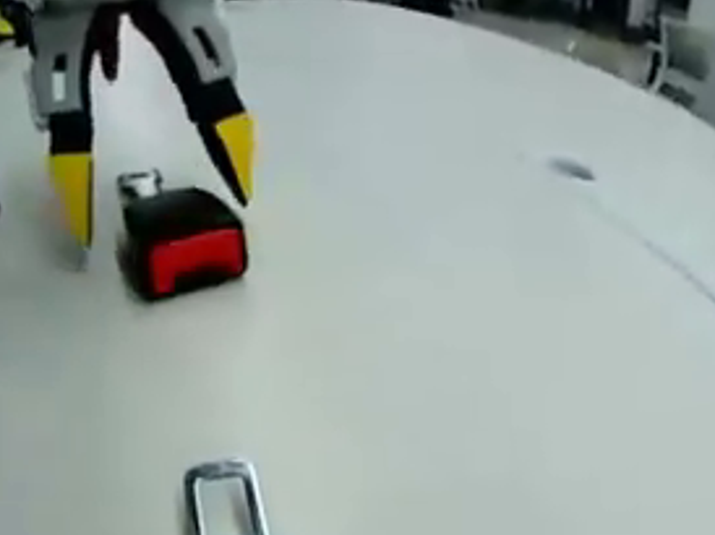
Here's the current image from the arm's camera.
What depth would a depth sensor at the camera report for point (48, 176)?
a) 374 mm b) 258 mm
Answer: a) 374 mm
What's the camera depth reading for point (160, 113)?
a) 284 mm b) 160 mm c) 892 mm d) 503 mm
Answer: d) 503 mm
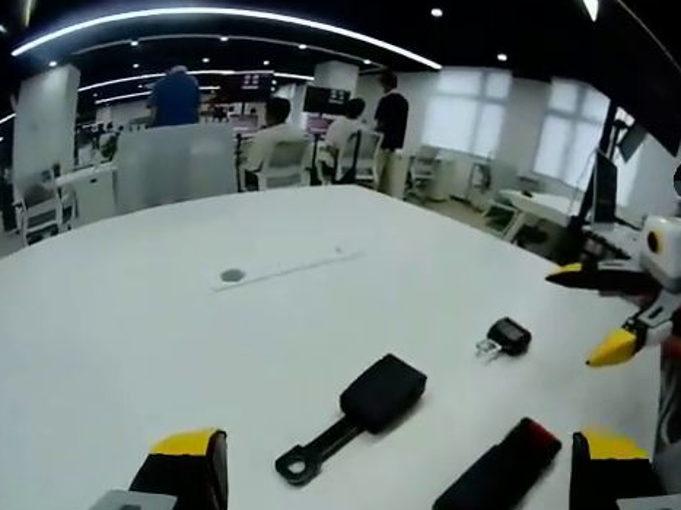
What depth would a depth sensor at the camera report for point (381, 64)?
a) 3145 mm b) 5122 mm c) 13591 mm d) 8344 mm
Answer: b) 5122 mm
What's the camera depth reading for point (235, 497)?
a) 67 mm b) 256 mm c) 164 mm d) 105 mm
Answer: c) 164 mm
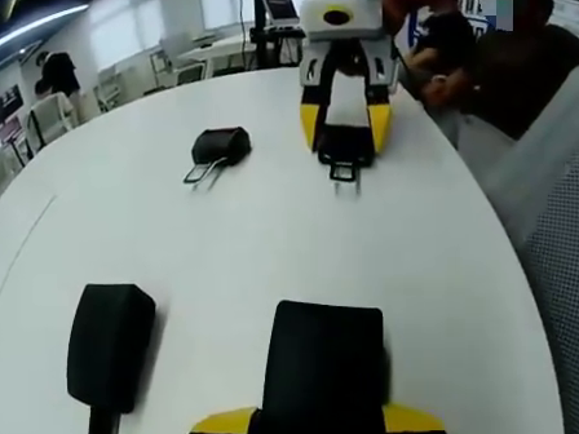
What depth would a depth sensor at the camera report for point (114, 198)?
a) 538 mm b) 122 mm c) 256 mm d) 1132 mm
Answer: c) 256 mm
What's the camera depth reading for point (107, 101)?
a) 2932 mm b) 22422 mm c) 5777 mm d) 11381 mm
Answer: a) 2932 mm
